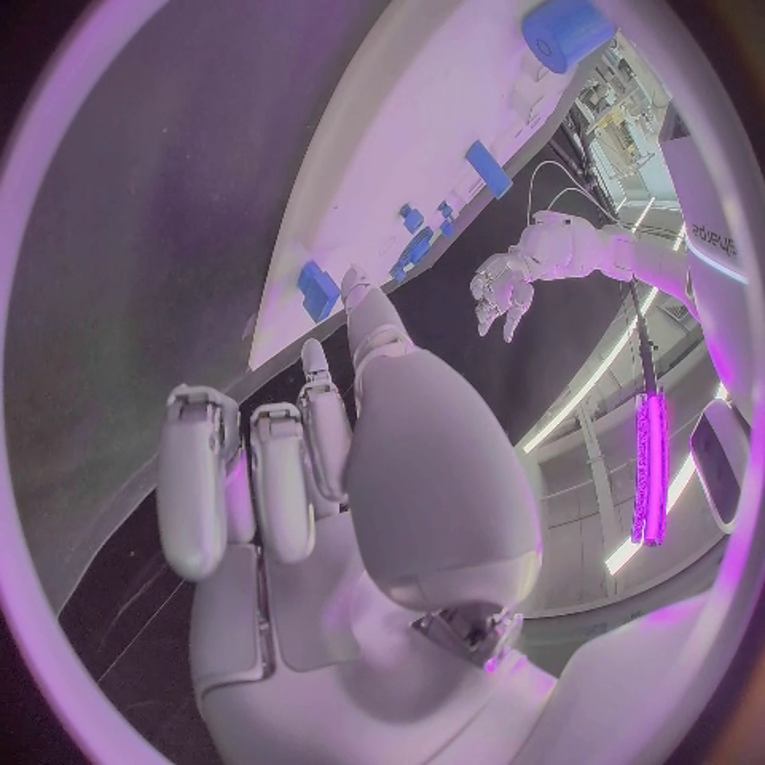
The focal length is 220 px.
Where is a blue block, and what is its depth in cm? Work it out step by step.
Pixel: (319, 290)
Edges: (305, 297), (332, 280)
Span in pixels = sqrt((332 - 305)^2 + (297 - 280)^2) = 32 px
Physical span: about 1.8 cm
Depth = focal length * physical span / span in pixels = 220 * 1.8 / 32 = 12.4 cm
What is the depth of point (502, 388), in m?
1.171
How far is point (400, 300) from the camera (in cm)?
101.2
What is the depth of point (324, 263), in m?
0.136
